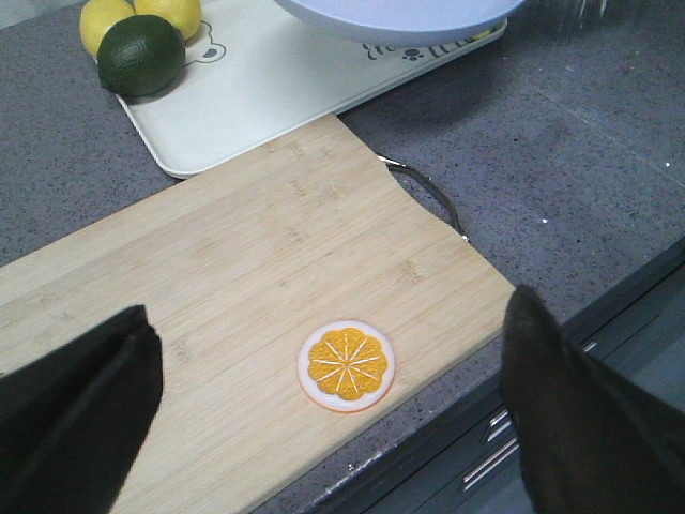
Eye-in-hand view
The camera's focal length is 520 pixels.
Input: camera to pixel 225,176 distance pls
Report lengths in inches.
Output: 16.6 inches
Input: Give me the depth of pixel 120,132. Report lengths in inches.
Output: 19.2 inches
Input: how far is pixel 14,302 from pixel 56,489 in real life
Report lengths in inches.
Output: 13.5 inches
Input: camera distance: pixel 108,485 less than pixel 367,185? (yes/no)
Output: yes
Input: does pixel 56,489 sit closer to the lens than pixel 535,256 does
(yes/no)
Output: yes
